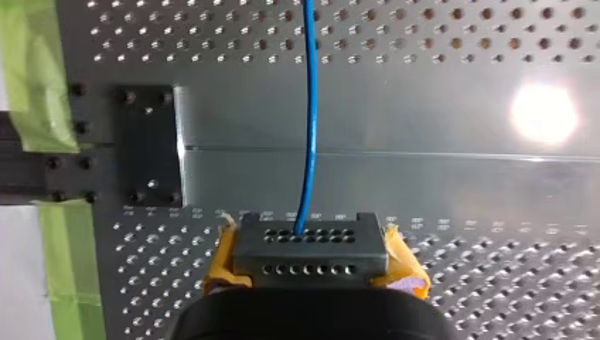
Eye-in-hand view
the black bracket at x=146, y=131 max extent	10cm
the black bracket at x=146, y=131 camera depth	34cm
